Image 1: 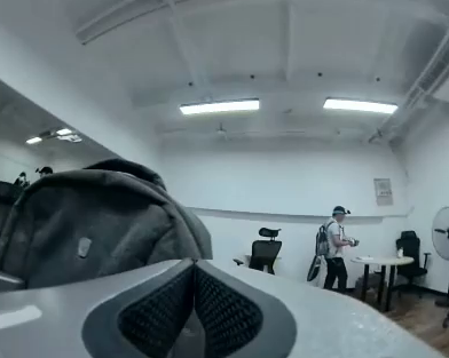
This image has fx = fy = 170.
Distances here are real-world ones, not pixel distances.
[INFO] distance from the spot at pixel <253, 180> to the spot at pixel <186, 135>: 180 cm
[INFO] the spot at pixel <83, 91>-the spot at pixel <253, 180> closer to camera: the spot at pixel <83, 91>
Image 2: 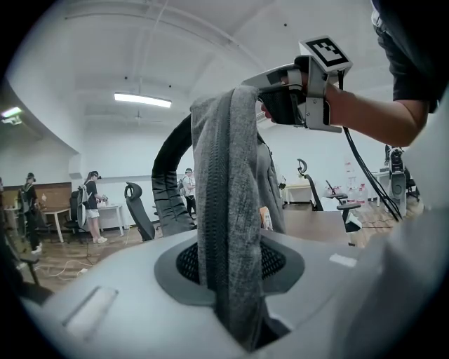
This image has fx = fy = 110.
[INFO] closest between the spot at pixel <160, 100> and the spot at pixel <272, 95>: the spot at pixel <272, 95>
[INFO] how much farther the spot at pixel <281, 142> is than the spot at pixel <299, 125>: 321 cm
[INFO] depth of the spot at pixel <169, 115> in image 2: 274 cm
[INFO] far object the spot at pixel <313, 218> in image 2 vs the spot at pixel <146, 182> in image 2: the spot at pixel <146, 182> in image 2
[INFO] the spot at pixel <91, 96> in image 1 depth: 195 cm
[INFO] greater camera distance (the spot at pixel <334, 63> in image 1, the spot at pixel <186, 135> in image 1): the spot at pixel <186, 135> in image 1
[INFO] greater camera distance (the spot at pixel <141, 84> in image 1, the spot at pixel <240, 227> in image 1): the spot at pixel <240, 227> in image 1
